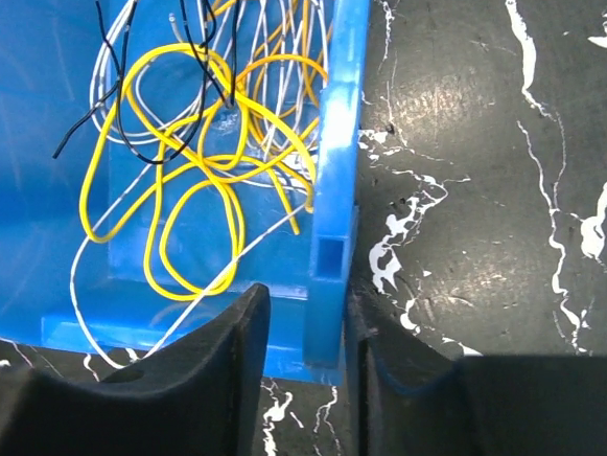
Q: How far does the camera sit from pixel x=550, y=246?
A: 225 mm
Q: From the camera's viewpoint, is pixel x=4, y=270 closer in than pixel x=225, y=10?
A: yes
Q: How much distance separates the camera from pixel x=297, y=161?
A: 229 mm
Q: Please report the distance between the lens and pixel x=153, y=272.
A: 250 mm
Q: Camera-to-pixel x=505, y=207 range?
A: 226 mm
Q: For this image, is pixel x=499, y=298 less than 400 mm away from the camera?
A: yes
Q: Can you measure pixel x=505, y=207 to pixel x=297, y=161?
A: 108 mm
